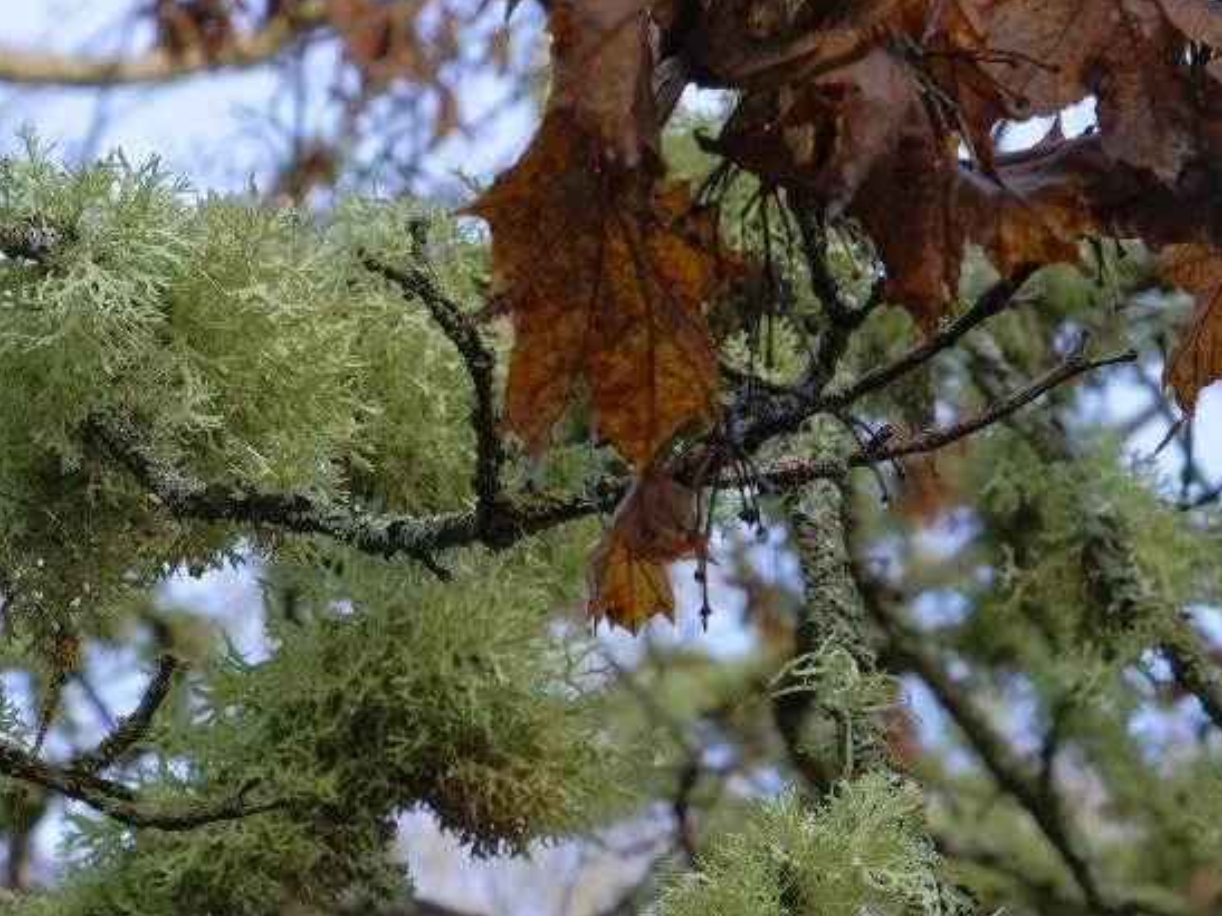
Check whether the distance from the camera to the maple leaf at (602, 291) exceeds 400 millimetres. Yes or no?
yes
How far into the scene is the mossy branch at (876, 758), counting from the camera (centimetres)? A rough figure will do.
64 centimetres
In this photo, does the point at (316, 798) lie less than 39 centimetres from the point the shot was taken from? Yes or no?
no
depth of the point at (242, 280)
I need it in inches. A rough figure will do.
24 inches
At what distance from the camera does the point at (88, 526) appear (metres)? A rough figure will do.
0.61 metres
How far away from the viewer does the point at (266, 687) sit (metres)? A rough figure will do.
0.66 metres
